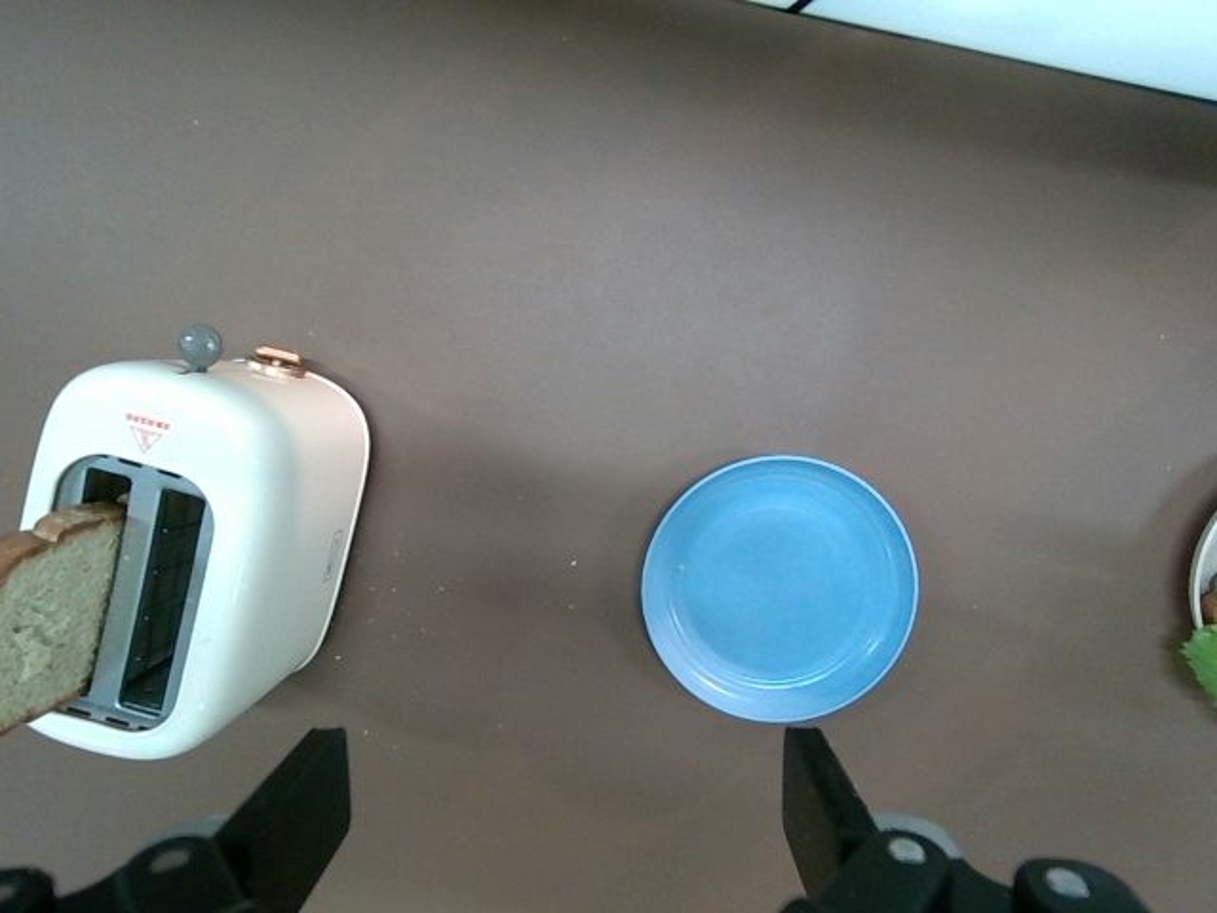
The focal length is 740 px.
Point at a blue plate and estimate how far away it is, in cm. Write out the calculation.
Position in the image: (780, 571)
Endpoints: (643, 589), (917, 589)
Apparent size = 917 - 643 = 274 px
True size ~ 19.9 cm
Distance from the camera = focal length * true size / apparent size = 740 * 19.9 / 274 = 53.7 cm
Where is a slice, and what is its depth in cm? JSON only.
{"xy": [57, 565], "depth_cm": 36.4}
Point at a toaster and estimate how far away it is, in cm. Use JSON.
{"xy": [234, 461], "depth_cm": 39.0}
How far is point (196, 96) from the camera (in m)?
0.52
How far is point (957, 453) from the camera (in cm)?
54.3
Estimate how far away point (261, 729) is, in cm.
58.0
